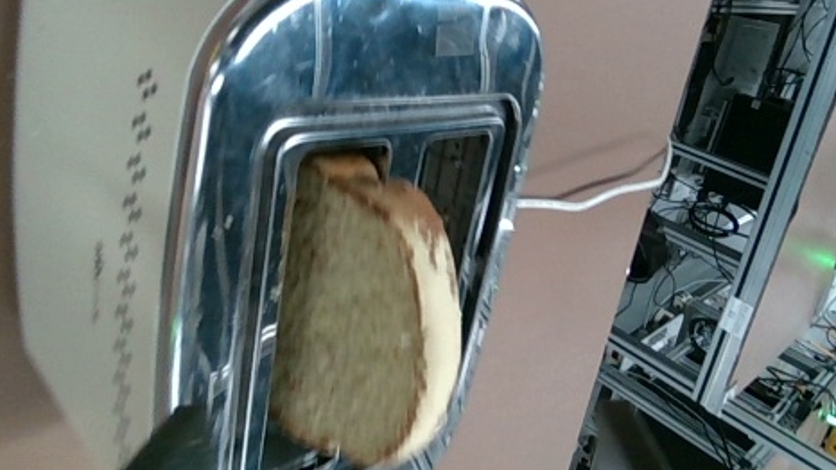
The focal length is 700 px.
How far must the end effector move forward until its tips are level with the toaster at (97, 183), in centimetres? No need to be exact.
~7 centimetres.

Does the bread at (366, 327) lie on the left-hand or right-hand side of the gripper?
Left.

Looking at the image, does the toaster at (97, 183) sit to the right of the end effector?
No.

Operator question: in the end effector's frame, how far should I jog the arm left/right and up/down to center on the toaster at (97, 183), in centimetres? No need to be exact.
11 centimetres to the left and 5 centimetres up.

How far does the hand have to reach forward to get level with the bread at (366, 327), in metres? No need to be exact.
~0.05 metres.

